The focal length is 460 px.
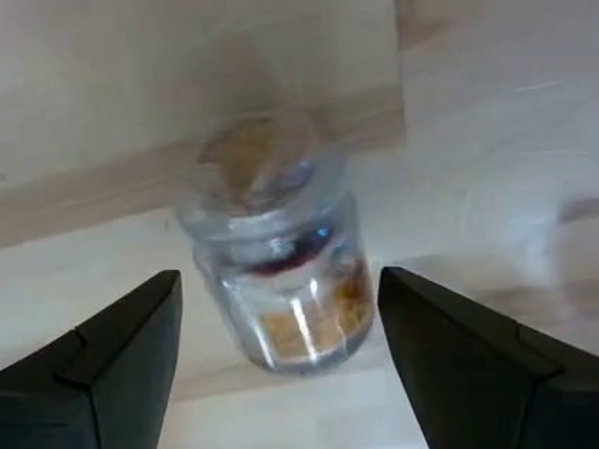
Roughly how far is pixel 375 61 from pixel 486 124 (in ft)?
0.122

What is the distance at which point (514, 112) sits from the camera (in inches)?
4.96

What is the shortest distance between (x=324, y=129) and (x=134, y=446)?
85mm

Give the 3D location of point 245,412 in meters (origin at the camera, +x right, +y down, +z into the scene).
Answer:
(-0.025, 0.085, 0.206)

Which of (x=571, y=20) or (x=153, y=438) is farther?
(x=571, y=20)

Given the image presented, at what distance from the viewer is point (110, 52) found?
0.100 meters

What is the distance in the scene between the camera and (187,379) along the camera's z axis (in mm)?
184

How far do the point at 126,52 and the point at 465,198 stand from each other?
10.3cm

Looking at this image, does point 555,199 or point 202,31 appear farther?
point 555,199

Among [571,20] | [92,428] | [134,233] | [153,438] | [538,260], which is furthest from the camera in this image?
[538,260]

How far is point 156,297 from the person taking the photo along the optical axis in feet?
0.286

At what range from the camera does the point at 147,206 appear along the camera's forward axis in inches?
5.07

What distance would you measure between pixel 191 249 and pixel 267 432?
0.121 m

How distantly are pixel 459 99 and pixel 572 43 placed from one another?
27 millimetres

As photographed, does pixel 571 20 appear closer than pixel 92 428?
No

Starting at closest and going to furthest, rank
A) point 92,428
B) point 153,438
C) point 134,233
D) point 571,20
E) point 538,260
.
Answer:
point 92,428 → point 153,438 → point 571,20 → point 134,233 → point 538,260

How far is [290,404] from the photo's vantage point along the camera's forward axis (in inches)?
8.10

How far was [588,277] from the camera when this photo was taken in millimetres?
173

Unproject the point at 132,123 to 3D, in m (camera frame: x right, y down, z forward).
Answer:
(-0.042, -0.026, 0.112)

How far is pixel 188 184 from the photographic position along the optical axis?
0.122 m

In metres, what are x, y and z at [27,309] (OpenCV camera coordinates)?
(-0.093, 0.030, 0.148)

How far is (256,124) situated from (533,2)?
6.9 centimetres

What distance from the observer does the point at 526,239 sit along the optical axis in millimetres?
157
